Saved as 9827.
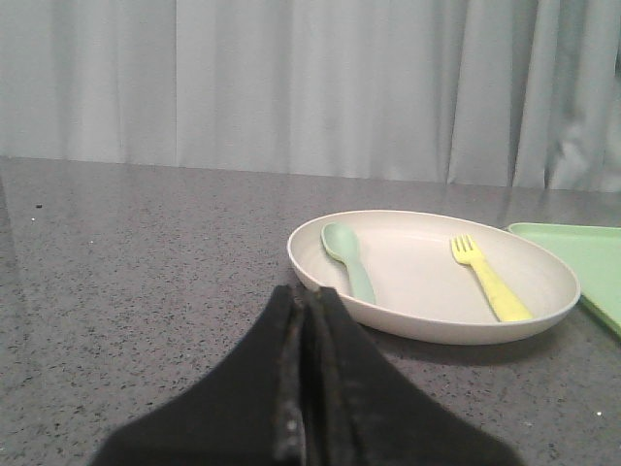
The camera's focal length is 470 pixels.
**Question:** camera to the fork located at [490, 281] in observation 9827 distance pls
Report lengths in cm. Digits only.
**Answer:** 38.1

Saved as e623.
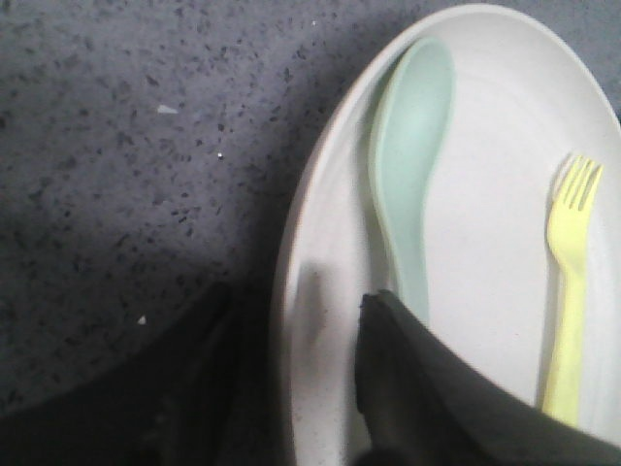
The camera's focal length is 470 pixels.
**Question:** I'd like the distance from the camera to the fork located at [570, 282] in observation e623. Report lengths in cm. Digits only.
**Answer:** 21.8

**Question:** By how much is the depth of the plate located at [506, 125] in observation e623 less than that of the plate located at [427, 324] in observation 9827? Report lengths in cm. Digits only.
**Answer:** 7.5

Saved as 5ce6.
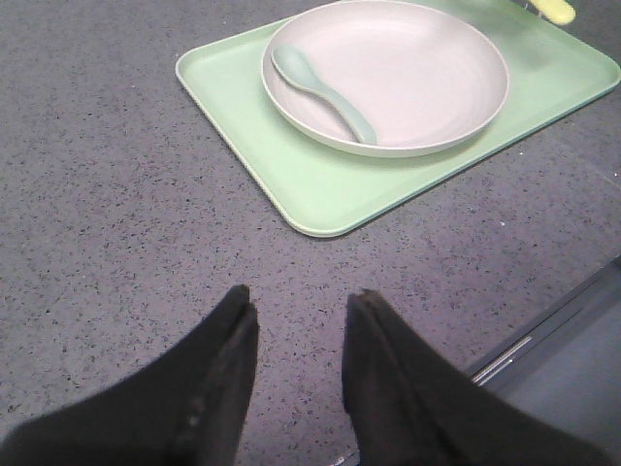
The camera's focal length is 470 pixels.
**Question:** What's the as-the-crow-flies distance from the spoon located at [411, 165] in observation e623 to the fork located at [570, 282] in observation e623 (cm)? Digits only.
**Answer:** 11.8

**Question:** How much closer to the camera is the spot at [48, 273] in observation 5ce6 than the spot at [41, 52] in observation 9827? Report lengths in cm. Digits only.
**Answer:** 38.7

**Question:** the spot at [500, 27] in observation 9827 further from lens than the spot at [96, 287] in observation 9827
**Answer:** yep

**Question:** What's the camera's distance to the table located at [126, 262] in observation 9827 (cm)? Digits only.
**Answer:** 40.8

